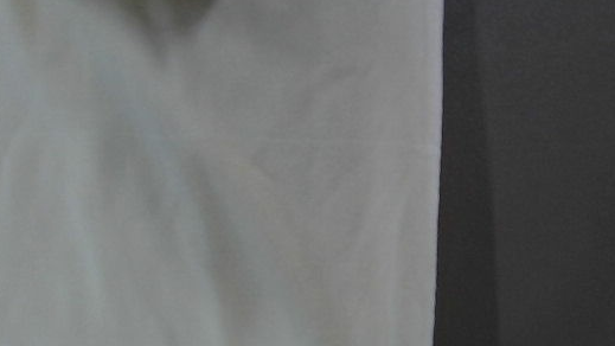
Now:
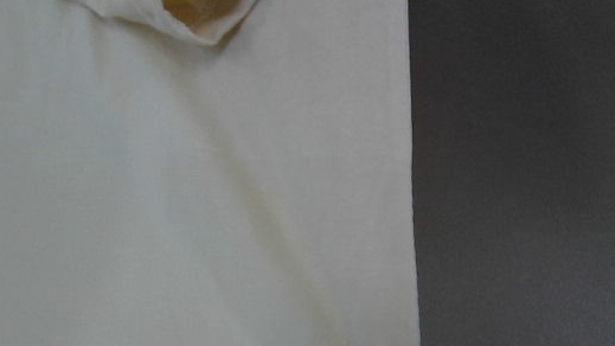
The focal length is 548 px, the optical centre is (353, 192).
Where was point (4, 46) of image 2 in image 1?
out of view
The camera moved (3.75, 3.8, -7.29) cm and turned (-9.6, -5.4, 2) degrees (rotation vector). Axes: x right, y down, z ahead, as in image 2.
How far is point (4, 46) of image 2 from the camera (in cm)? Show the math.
Same point in image 1: out of view, so can't triangulate
Depth ≈ 26.6 cm
